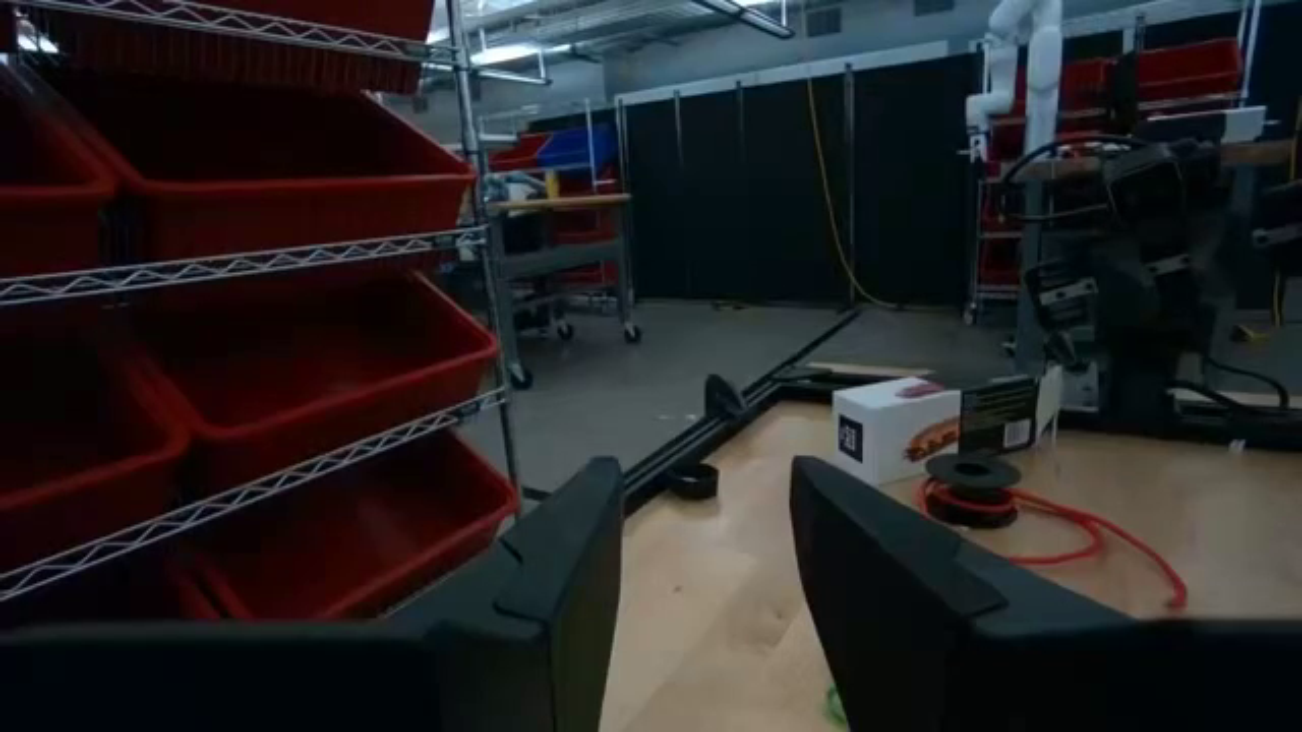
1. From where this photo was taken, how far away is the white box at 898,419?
The camera is 0.555 m from the white box at 898,419.
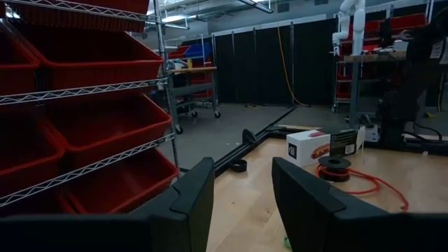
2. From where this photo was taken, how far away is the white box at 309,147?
The camera is 0.557 m from the white box at 309,147.
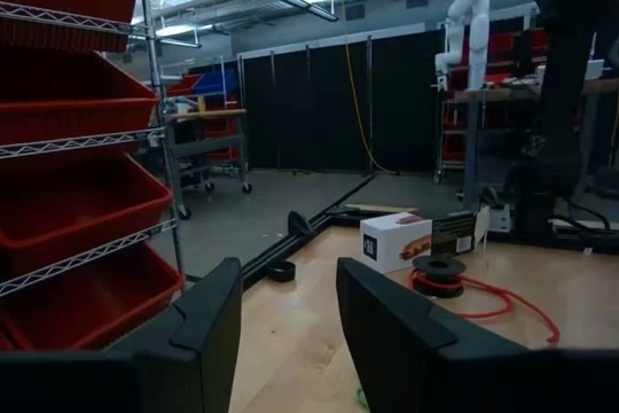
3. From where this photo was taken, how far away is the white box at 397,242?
The camera is 0.557 m from the white box at 397,242.
